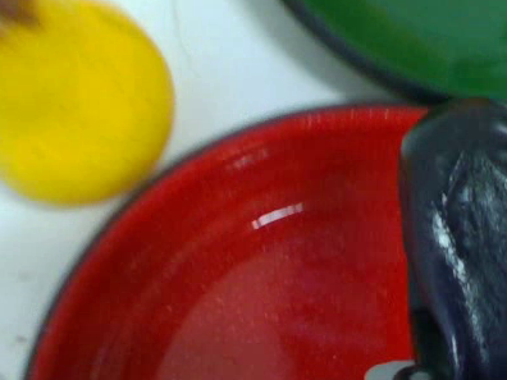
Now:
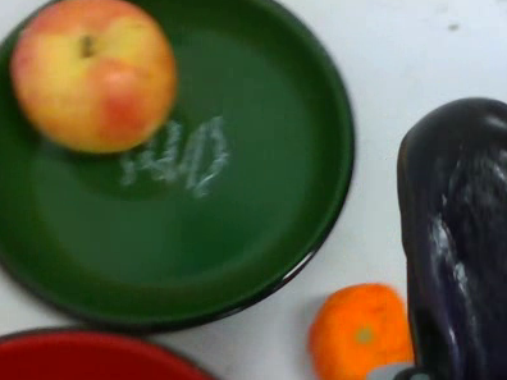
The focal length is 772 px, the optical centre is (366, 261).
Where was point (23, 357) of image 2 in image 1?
[327, 149]
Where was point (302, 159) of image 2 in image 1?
out of view
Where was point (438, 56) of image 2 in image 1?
out of view
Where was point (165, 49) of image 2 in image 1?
out of view
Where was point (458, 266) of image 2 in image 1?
moved
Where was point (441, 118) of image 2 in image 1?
moved
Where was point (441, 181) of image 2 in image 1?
moved
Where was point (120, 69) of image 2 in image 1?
out of view
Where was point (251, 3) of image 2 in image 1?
out of view
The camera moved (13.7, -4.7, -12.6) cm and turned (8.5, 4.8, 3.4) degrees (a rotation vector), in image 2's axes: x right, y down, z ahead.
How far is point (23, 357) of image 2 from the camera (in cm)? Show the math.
Match in image 1: (327, 149)
Lens distortion: small
With the camera's turn undone = (327, 149) rotated by (-8.5, -4.8, -3.4) degrees = (259, 268)
Shift in x = 259 - 23 = 236 px
Pixels from centre = 259 - 366 = -107 px
Depth = (focal length * move right - pixels from centre * move ahead) / shift = (772 * 13.7 - (-107) * (-12.6)) / 236 = (10576.4 - 1348.2) / 236 = 9228.2 / 236 = 39.1 cm
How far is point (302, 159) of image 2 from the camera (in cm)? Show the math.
Match in image 1: out of view, so can't triangulate
Depth by eye ~ 46.8 cm
